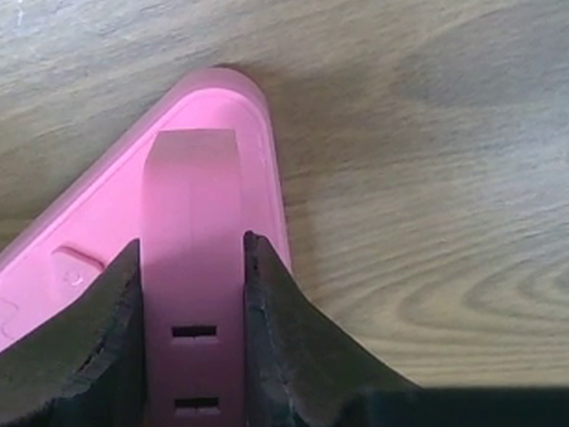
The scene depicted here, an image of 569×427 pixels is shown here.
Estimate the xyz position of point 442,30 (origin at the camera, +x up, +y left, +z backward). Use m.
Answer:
(0.050, -0.043, -0.198)

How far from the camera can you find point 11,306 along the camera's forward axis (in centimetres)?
19.2

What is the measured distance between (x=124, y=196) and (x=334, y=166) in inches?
2.50

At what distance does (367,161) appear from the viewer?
213mm

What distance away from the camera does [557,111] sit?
8.00 inches

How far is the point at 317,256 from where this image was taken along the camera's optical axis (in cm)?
22.5

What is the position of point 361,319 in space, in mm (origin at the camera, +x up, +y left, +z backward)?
(-32, -24, -231)

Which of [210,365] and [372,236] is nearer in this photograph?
[210,365]

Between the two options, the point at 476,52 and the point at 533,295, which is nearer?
the point at 476,52

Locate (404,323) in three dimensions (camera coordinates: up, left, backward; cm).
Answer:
(-3.3, -3.6, -23.0)

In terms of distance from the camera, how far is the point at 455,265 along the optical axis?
0.222 m

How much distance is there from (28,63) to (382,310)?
0.132 meters

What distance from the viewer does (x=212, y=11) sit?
0.663ft

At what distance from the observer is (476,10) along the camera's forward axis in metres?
0.196

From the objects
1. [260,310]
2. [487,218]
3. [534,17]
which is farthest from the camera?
[487,218]

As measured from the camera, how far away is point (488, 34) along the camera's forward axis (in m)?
0.198

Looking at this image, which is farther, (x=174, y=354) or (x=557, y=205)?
(x=557, y=205)

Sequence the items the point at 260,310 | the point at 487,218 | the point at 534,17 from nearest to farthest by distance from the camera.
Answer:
the point at 260,310, the point at 534,17, the point at 487,218

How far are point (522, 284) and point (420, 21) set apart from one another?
3.28 inches

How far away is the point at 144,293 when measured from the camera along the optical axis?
0.115m

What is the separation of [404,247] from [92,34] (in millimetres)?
112

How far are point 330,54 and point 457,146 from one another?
0.146 ft

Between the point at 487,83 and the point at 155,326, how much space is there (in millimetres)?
128
